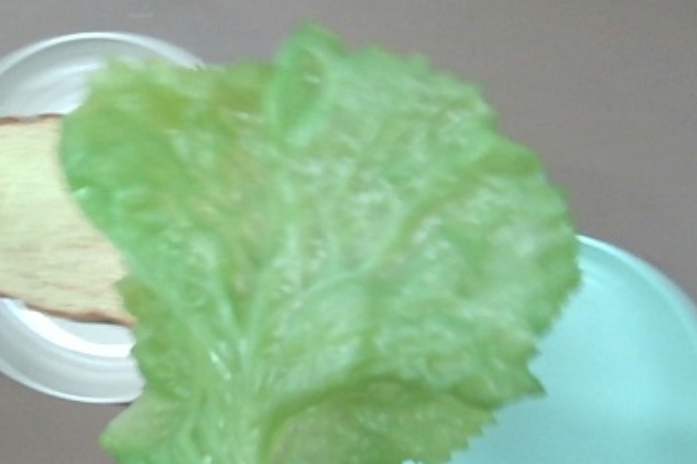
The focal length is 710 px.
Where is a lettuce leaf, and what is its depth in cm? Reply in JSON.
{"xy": [353, 261], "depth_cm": 14.0}
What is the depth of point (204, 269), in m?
0.134
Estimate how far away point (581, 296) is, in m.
0.366
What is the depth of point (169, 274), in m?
0.134
